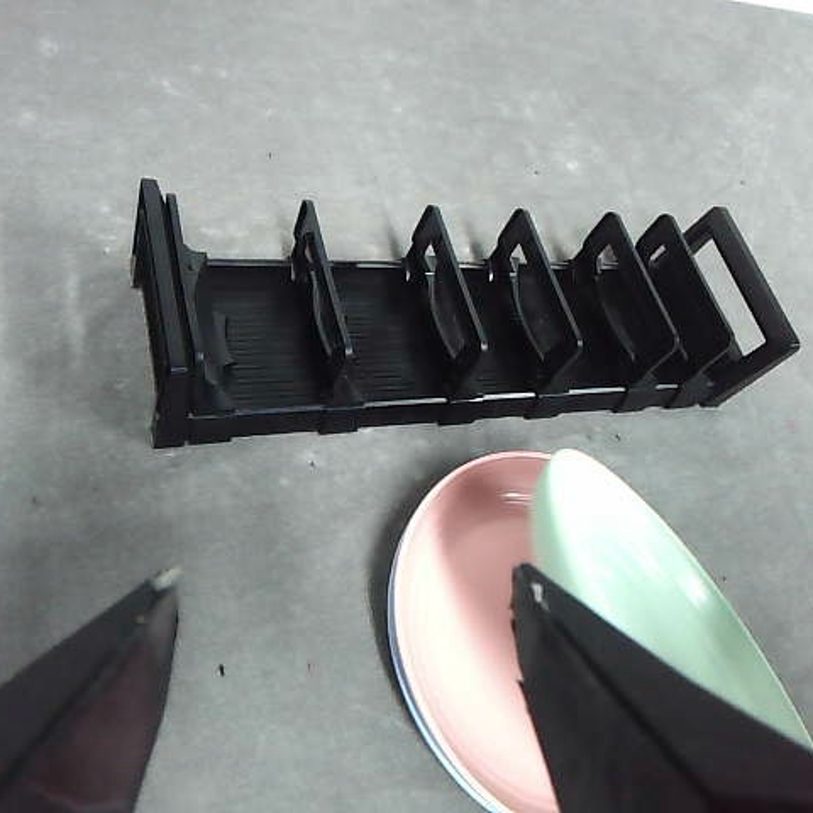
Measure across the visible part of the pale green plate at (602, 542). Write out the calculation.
Actual size ~ 15.2 cm
Edges: (537, 490), (782, 686)
Apparent size = sqrt((782 - 537)**2 + (686 - 490)**2) = 314 px
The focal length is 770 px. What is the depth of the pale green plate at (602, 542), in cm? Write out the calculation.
Depth = focal length * actual size / apparent size = 770 * 15.2 / 314 = 37.3 cm
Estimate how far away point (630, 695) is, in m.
0.082
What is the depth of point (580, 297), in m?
0.545
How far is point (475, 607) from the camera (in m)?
0.413
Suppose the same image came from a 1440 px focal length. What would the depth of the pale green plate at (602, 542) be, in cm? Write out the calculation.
Depth = focal length * actual size / apparent size = 1440 * 15.2 / 314 = 69.7 cm
